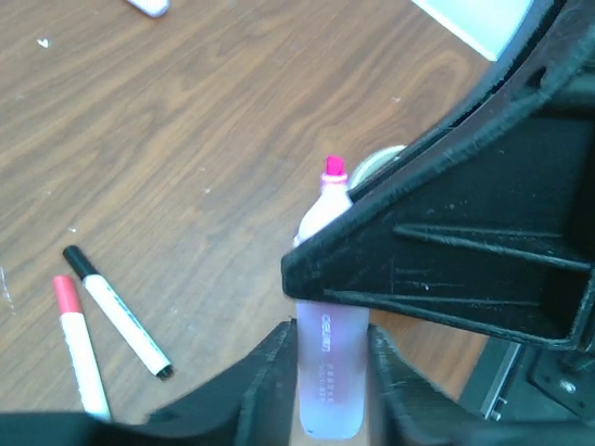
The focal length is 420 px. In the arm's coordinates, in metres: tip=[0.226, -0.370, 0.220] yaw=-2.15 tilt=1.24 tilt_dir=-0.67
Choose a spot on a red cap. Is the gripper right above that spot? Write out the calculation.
Red cap: pixel (63, 284)
Going straight down, the gripper lands at: (330, 333)
Gap right in the image ≈ -0.157 m
Gap up in the image ≈ 0.067 m
Image right, in the arm's axes = (cos(yaw), sin(yaw)) = (cos(-2.15), sin(-2.15)) = (-0.547, -0.837)
Image up, in the arm's axes = (-sin(yaw), cos(yaw)) = (0.837, -0.547)
Move = gap right × image right + gap up × image up = -0.157 × (-0.547, -0.837) + 0.067 × (0.837, -0.547) = (0.142, 0.095) m
Goal = tip + move = (0.226, -0.370) + (0.142, 0.095) = (0.368, -0.275) m
Length of the move = √(0.142² + 0.095²) = 0.171 m
Lined up (within 0.02 m)? 0.171 ≥ 0.02, so no
